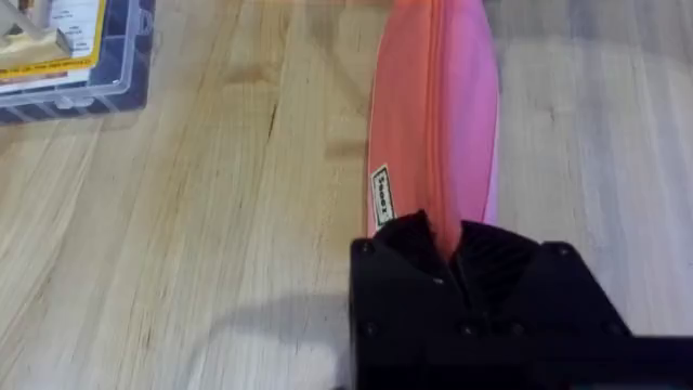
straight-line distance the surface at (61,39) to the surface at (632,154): 42.1cm
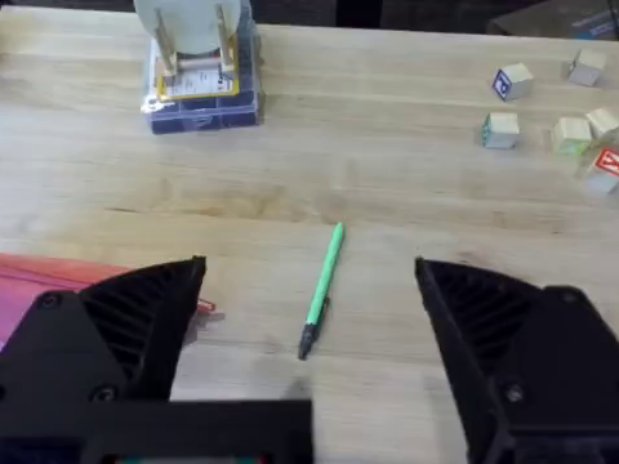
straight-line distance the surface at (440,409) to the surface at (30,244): 43.7cm
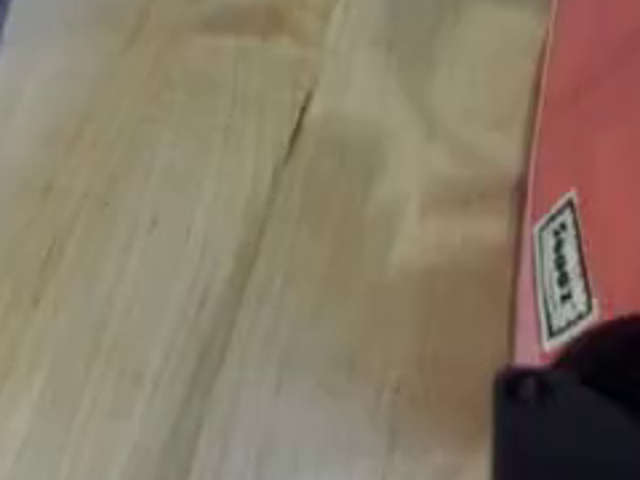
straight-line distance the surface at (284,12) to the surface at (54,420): 16.1cm
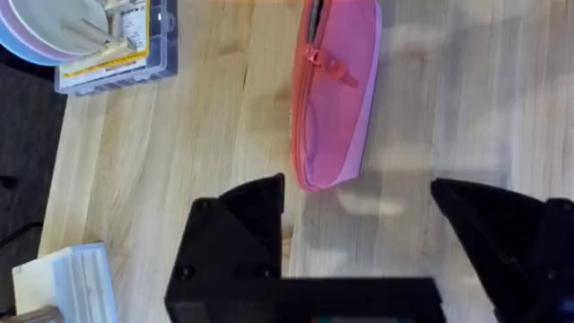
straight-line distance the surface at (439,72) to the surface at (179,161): 33.4cm
